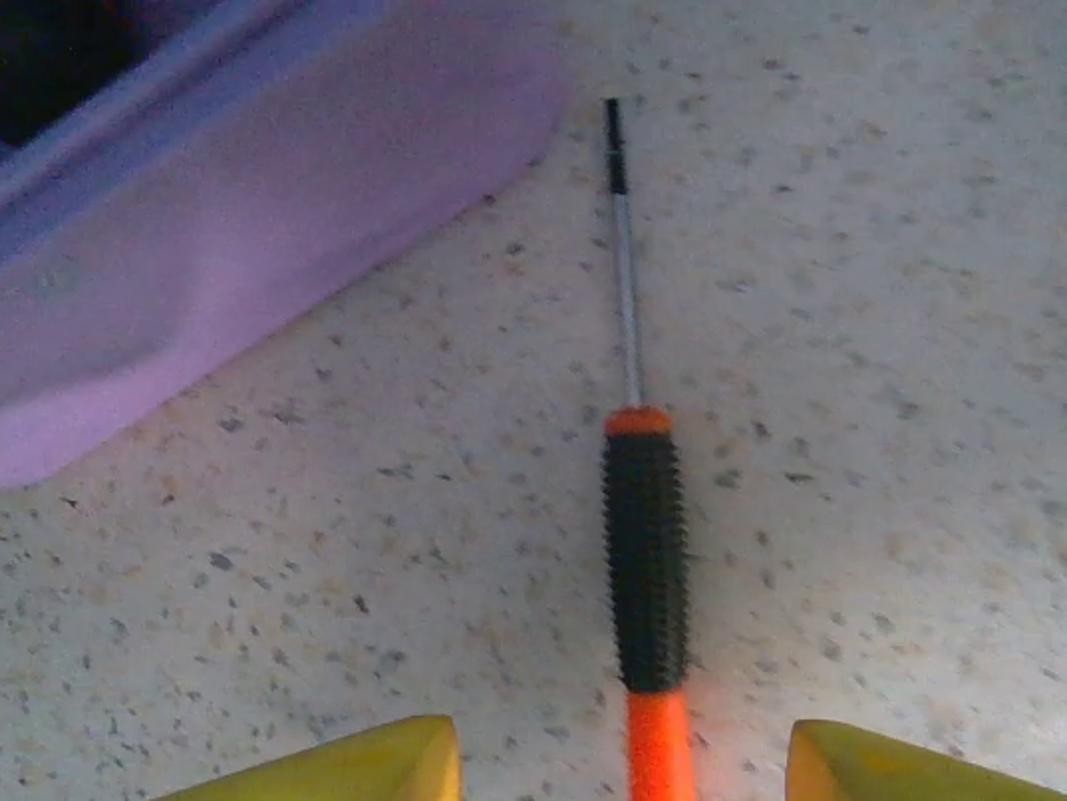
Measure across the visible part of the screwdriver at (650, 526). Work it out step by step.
Actual size: about 1.2 cm
Endpoints: (607, 529), (682, 525)
Size in pixels = sqrt((682 - 607)^2 + (529 - 525)^2) = 75 px
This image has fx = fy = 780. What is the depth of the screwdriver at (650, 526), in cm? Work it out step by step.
Depth = focal length * actual size / size in pixels = 780 * 1.2 / 75 = 12.5 cm
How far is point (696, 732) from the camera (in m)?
0.137
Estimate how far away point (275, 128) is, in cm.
7.5
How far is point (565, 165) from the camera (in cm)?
13.3
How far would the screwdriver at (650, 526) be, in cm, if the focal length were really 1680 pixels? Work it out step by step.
Depth = focal length * actual size / size in pixels = 1680 * 1.2 / 75 = 26.9 cm
